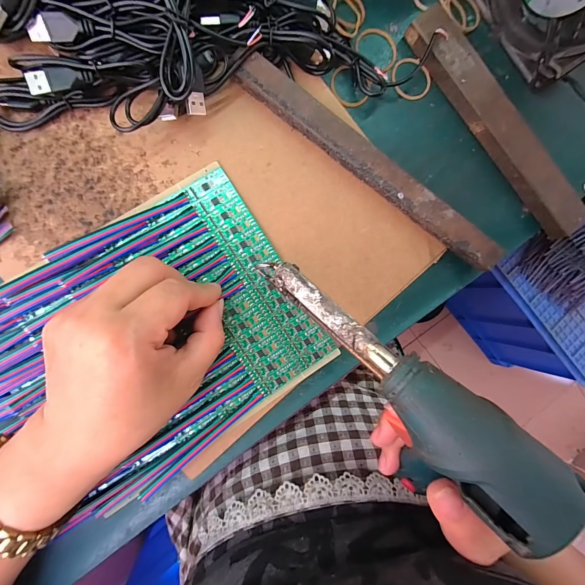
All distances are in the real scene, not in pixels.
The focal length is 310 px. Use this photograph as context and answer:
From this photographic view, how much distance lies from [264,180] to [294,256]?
0.059 meters

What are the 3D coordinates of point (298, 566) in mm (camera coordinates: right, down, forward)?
(4, 194, 217)

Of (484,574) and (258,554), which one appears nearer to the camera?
(484,574)

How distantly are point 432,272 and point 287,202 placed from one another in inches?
5.01

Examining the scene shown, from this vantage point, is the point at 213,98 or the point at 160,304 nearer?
the point at 160,304

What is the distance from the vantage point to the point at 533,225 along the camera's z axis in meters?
0.261

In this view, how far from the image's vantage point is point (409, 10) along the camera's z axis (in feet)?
0.809

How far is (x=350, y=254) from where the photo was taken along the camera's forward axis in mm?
232

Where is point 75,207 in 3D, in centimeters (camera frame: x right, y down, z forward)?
(-14.6, -5.7, 20.6)

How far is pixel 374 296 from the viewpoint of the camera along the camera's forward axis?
0.234m

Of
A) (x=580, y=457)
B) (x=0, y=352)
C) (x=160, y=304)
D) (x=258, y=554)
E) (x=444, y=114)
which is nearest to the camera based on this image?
(x=160, y=304)

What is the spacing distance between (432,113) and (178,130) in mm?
199

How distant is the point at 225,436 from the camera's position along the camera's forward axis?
0.712 ft

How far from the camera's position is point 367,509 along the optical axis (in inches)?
9.85

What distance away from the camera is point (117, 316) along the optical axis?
0.146m

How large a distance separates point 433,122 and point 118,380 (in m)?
0.285

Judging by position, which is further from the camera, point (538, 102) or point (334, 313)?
point (538, 102)

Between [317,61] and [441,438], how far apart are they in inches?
9.87

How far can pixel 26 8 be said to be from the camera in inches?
6.78

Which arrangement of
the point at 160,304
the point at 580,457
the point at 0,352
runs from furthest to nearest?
the point at 580,457 > the point at 0,352 > the point at 160,304

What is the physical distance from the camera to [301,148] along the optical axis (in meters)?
0.228

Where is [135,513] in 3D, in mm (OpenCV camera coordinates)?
(-110, 155, 214)

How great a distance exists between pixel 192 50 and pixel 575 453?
64.32 inches
